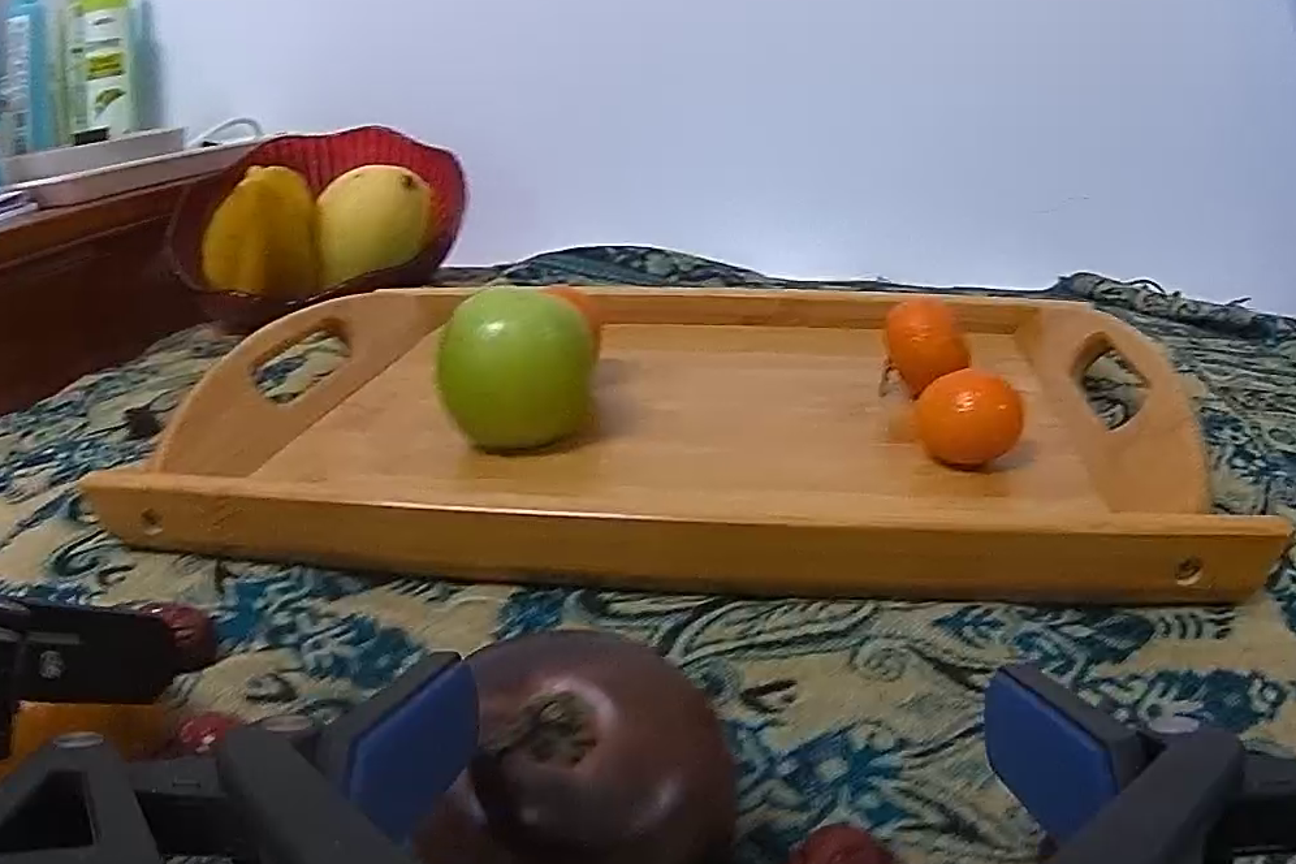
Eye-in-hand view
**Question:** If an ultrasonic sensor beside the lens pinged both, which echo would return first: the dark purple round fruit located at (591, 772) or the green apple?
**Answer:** the dark purple round fruit

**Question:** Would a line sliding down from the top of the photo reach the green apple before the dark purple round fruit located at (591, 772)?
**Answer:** yes

